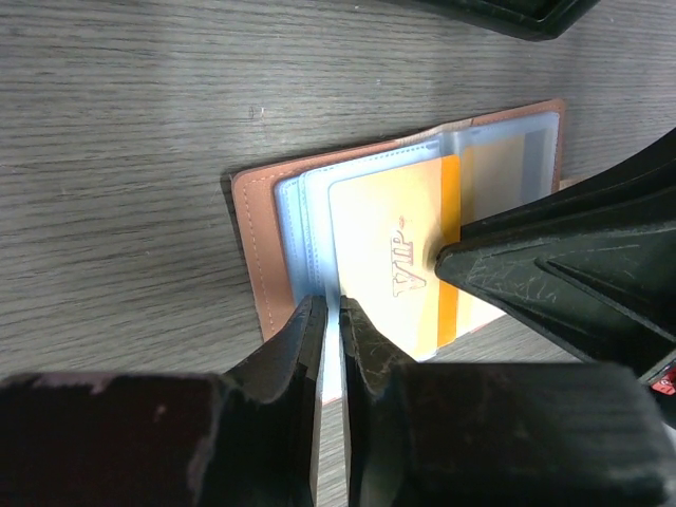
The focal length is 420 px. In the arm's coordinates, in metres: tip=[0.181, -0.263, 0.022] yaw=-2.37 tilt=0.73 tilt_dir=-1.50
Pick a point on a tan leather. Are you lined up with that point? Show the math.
Tan leather: at (255, 184)
Spot straight below the gripper: (315, 295)
Gap right in the image ≈ -0.023 m
Gap up in the image ≈ 0.044 m
Image right, in the arm's axes = (cos(yaw), sin(yaw)) = (cos(-2.37), sin(-2.37)) = (-0.717, -0.697)
Image up, in the arm's axes = (-sin(yaw), cos(yaw)) = (0.697, -0.717)
Move = gap right × image right + gap up × image up = -0.023 × (-0.717, -0.697) + 0.044 × (0.697, -0.717) = (0.047, -0.016) m
New position = tip + move = (0.181, -0.263) + (0.047, -0.016) = (0.228, -0.279) m
Distance to move = √(0.047² + (-0.016)²) = 0.050 m
Lined up (within 0.02 m)? 0.050 ≥ 0.02, so no
